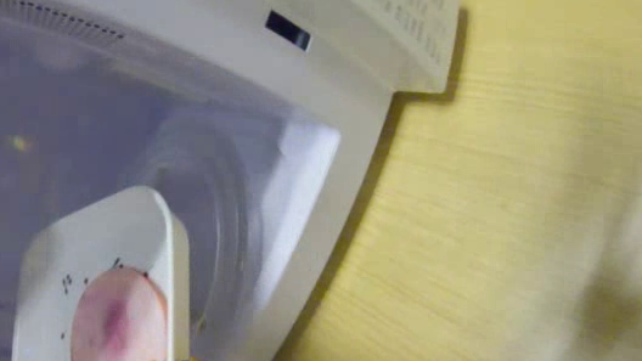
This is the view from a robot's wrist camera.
(1) Which has the larger distance to the camera, the spot at (444, 282) or the spot at (3, 271)?
Solution: spot at (3, 271)
(2) What's the camera depth reading for the spot at (390, 119) in cm? No need to be exact.
Solution: 24
(3) Distance from the spot at (246, 69) to the spot at (390, 119) in cm? No need to be exact.
Solution: 12
(4) What distance is there between the spot at (337, 5) and the spot at (3, 271) in cm? No need to be exact.
Solution: 47
(5) Which has the larger distance to the camera, the spot at (337, 5) or the spot at (366, 321)?
Solution: spot at (366, 321)
(6) How far into the scene is the spot at (246, 69), counting from the camera in cm? No need to be exact.
Solution: 15
(7) Next, the distance between the spot at (444, 282) and the spot at (366, 321). Measure in cm. No need to be exact.
Solution: 5
(8) Need depth of the spot at (310, 113) from the camera. Measure in cm. No need to be exact.
Solution: 18
